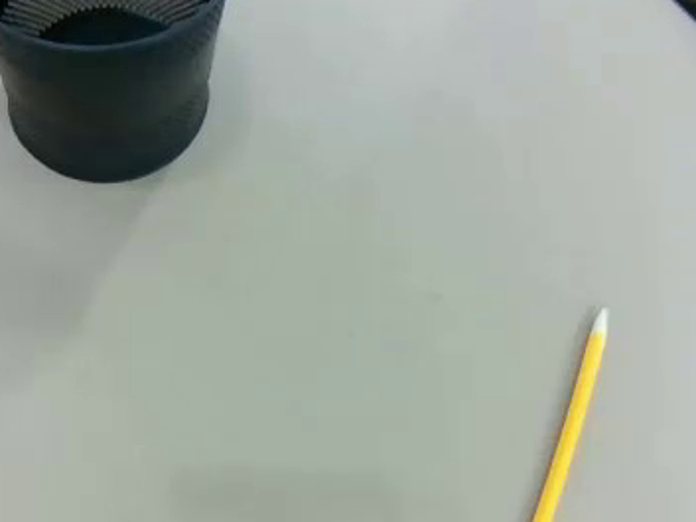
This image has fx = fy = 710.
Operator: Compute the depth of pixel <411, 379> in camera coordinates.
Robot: 28.2 centimeters.
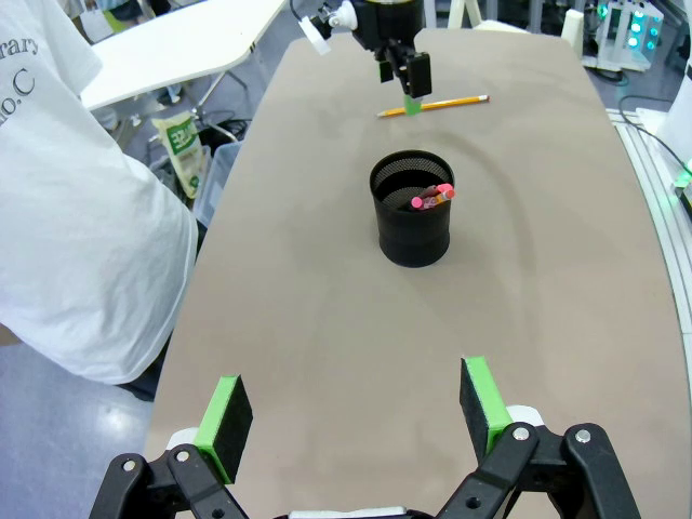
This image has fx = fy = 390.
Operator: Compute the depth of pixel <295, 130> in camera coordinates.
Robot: 59.1 centimeters.
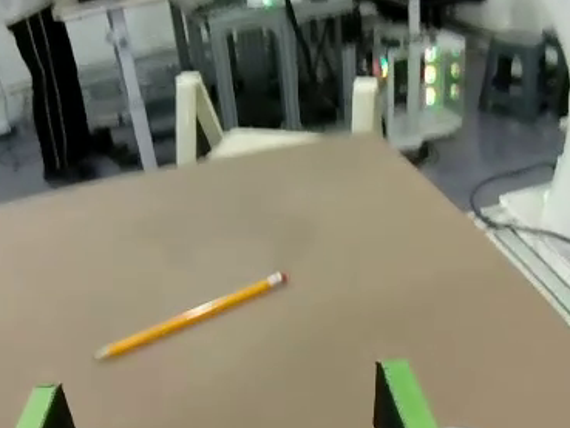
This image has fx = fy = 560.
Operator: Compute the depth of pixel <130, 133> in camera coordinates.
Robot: 287.8 centimeters.
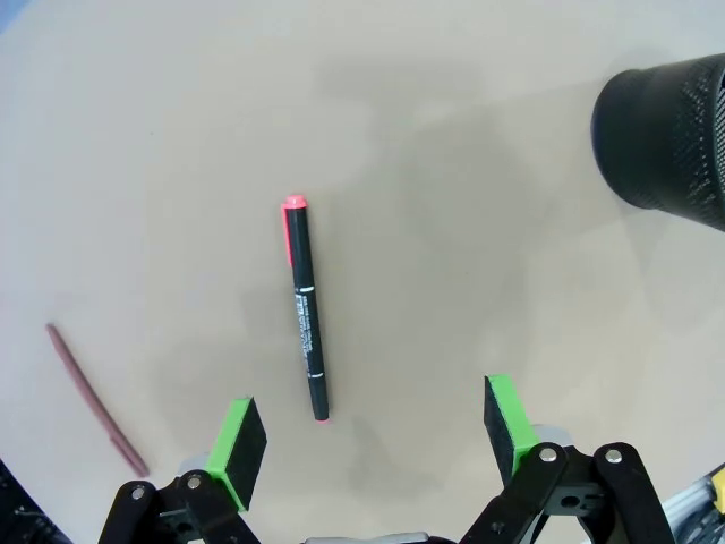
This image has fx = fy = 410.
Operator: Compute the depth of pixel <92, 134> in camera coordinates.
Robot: 20.1 centimeters.
